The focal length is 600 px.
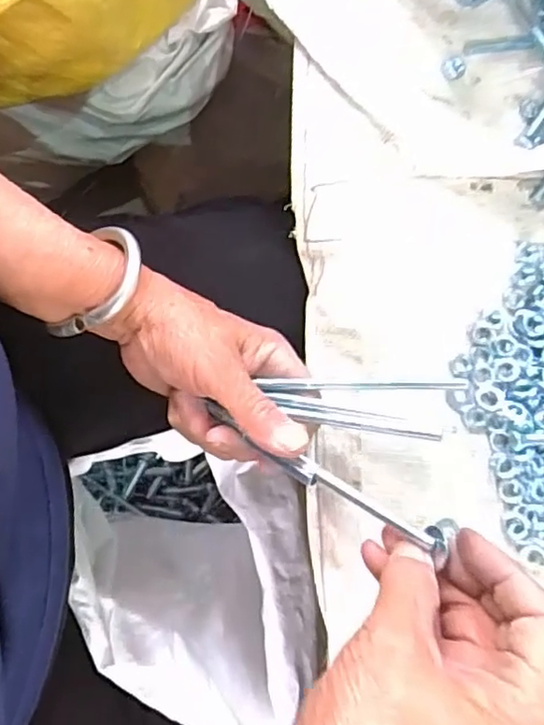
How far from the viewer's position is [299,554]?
0.511m

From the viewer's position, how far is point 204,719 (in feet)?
1.663

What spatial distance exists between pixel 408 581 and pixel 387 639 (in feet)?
0.094

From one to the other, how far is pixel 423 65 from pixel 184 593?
47.7 centimetres

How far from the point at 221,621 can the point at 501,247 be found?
383 mm

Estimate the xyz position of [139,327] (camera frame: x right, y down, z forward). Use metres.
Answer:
(-0.078, -0.023, 0.341)

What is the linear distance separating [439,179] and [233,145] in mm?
375

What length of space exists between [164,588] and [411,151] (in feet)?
1.422

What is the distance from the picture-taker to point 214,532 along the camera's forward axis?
0.636 metres

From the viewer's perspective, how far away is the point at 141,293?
0.342m

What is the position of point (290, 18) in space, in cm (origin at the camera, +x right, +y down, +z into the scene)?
(1.3, -23.0, 36.9)

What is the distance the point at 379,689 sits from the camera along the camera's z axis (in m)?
0.256

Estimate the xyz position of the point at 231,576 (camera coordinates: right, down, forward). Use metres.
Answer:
(-0.046, 0.185, 0.600)

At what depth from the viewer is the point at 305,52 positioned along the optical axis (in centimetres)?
37.1

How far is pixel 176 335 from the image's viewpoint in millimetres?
332

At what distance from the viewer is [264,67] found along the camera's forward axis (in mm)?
622

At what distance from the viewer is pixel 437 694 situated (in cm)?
25.6

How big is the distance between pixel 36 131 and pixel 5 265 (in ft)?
0.906
